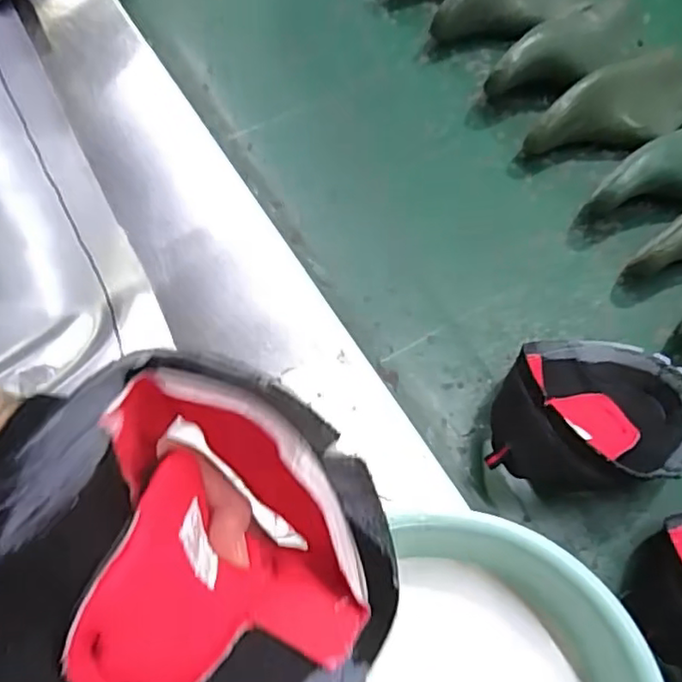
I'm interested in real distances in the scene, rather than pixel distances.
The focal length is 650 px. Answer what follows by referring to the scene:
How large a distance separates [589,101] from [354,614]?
2.027 feet

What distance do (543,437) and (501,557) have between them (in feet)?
0.370

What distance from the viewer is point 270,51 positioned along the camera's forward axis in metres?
0.801

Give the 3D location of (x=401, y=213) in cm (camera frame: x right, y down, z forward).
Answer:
(6.7, -13.1, 72.0)

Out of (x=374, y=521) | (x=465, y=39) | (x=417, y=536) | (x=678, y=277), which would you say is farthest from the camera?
(x=465, y=39)

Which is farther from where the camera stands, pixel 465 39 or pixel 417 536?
pixel 465 39

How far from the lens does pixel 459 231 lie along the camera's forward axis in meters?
0.710

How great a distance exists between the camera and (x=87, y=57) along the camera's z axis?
0.742 metres

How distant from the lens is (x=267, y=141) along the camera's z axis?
0.754 metres

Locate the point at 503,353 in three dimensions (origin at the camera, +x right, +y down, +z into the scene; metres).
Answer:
(0.165, 0.015, 0.648)

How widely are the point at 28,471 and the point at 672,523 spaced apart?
1.774ft

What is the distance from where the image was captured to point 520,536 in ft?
1.420

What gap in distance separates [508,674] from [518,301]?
1.223 feet

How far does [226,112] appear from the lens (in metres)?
0.774

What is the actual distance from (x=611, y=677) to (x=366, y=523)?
0.267 meters

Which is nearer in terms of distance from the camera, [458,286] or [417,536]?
[417,536]

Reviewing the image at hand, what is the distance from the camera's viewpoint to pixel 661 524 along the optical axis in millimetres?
571

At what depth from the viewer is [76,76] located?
728 mm

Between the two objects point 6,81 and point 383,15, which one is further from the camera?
point 383,15

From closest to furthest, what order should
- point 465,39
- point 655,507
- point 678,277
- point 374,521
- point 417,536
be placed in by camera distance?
point 374,521, point 417,536, point 655,507, point 678,277, point 465,39

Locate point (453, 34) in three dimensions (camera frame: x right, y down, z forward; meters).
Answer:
(0.132, -0.343, 0.801)

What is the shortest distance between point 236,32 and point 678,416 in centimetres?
64.4

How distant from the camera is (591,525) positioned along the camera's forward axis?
57.8 centimetres
